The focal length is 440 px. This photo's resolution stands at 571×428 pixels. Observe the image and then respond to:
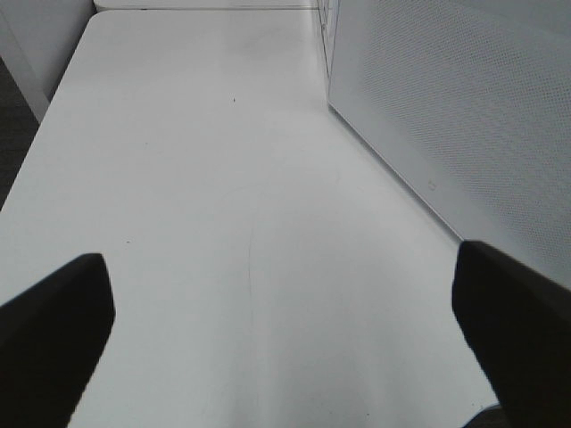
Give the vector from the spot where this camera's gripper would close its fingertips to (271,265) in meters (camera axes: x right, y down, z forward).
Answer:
(-0.011, 0.034, 0.285)

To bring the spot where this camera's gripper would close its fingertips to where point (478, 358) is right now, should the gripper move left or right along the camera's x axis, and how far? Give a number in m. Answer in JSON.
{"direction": "right", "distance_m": 0.049}

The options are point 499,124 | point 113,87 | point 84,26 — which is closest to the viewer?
point 499,124

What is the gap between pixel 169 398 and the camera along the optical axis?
0.334m

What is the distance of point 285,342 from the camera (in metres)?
0.361

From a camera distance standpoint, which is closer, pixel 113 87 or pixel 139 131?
pixel 139 131

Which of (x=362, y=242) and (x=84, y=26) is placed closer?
(x=362, y=242)

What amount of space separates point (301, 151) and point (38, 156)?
0.955ft

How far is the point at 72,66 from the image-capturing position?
59.8 centimetres

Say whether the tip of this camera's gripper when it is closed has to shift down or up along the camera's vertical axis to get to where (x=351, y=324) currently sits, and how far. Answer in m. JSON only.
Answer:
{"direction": "down", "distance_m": 0.077}

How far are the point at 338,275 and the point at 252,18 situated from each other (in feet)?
1.481

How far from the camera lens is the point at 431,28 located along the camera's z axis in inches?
13.53

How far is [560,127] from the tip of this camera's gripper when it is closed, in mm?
248

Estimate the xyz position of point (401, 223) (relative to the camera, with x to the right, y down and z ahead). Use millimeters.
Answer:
(117, 29, 438)

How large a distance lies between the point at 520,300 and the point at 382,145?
0.384m

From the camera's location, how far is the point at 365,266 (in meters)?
0.407

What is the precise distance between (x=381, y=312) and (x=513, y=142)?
171 millimetres

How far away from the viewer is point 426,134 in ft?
1.299

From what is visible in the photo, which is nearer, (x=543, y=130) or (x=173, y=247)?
(x=543, y=130)

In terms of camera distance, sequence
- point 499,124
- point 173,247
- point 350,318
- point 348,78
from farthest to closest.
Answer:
point 348,78 > point 173,247 > point 350,318 > point 499,124

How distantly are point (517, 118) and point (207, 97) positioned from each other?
1.205ft

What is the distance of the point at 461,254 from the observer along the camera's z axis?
118 millimetres

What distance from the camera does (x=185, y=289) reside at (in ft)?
1.281

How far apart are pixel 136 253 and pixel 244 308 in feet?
0.382

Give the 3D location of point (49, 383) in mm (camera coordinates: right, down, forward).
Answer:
(-48, 39, 91)

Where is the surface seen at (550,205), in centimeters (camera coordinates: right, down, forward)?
(18.5, 0.8, 30.8)

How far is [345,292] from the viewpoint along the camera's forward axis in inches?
15.35
